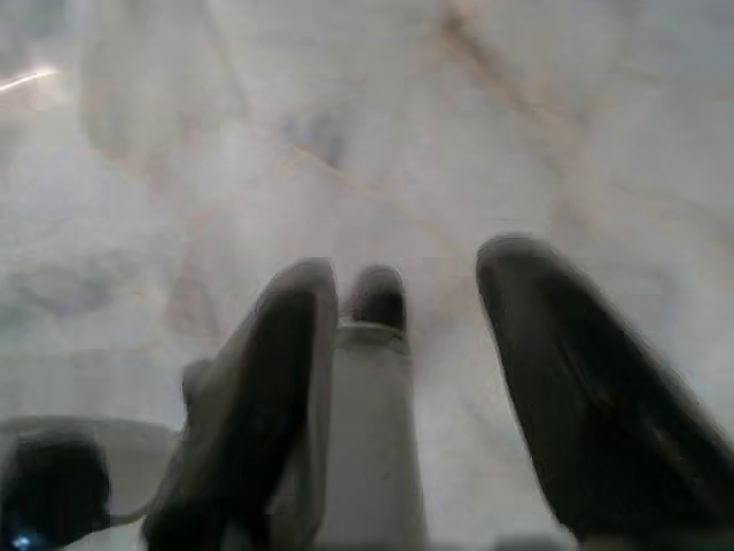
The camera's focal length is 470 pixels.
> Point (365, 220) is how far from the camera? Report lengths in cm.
64.6 centimeters
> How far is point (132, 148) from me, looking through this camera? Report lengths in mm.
700 millimeters
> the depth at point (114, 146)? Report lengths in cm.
70.7 centimeters
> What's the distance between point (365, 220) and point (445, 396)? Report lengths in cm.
26.3 centimeters
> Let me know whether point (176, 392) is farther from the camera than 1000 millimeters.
No
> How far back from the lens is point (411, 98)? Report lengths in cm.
63.5 centimeters
